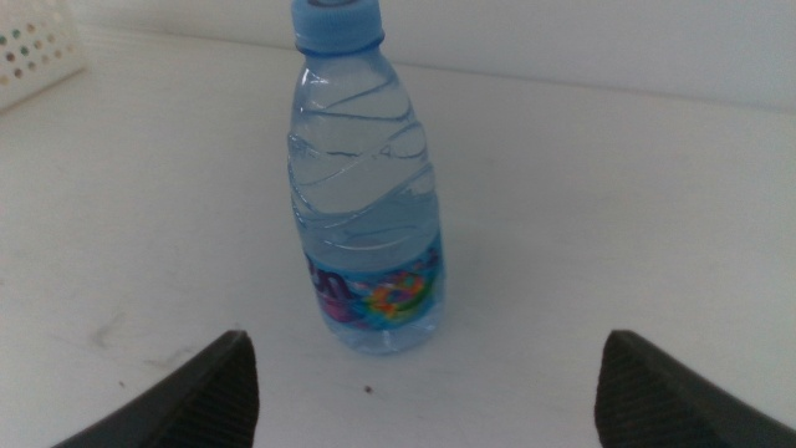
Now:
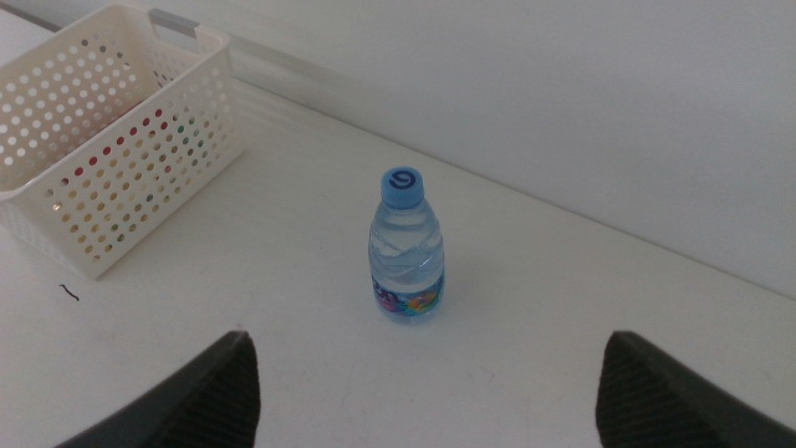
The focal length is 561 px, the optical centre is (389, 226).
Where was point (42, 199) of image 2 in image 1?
out of view
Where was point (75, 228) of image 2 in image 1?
out of view
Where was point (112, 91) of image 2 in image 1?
out of view
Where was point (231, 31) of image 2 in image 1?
out of view
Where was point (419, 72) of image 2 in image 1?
out of view
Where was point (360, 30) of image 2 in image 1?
out of view
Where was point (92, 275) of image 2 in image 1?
out of view
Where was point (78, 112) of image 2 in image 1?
out of view
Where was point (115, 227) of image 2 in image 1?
out of view
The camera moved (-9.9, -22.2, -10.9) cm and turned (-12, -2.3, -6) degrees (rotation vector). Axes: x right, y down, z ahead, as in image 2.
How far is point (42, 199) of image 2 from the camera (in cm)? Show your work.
In image 1: out of view, so can't triangulate
Depth by eye ≈ 46.9 cm
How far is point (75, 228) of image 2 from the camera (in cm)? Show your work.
In image 1: out of view, so can't triangulate
Depth by eye ≈ 51.7 cm
